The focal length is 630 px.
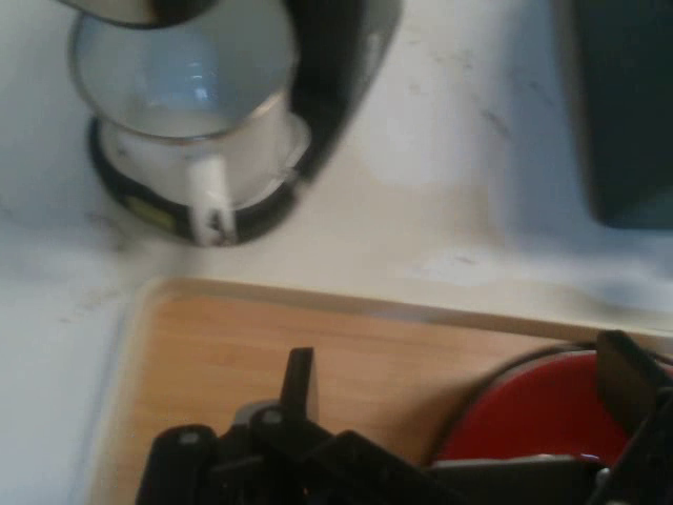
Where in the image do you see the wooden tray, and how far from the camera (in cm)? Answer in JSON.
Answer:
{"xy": [242, 352], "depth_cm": 30.8}

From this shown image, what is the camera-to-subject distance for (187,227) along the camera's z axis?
30.9 cm

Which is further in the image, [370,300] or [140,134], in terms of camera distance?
[370,300]

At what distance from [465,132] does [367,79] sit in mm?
63

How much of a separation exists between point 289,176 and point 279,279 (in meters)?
0.053

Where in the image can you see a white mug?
[194, 100]

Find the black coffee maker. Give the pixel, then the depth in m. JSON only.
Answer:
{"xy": [337, 63], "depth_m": 0.296}

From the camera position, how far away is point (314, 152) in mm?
324

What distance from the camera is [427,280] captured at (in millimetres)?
329

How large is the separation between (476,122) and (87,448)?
261 mm

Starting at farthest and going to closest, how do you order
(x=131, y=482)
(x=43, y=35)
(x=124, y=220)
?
1. (x=43, y=35)
2. (x=124, y=220)
3. (x=131, y=482)

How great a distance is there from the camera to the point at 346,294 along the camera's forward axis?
0.315 metres

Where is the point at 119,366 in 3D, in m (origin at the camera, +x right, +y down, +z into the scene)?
(-0.103, 0.054, 0.302)

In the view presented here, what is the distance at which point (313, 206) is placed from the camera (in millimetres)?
337

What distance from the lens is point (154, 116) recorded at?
0.977 feet

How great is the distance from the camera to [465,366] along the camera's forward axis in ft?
1.032

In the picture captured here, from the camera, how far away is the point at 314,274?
1.069ft

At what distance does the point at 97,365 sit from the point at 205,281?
63mm

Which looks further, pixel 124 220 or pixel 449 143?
pixel 449 143

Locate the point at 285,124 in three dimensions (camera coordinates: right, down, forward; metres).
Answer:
(-0.024, -0.059, 0.295)

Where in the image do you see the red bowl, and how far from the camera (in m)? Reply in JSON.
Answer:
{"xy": [526, 421], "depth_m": 0.266}
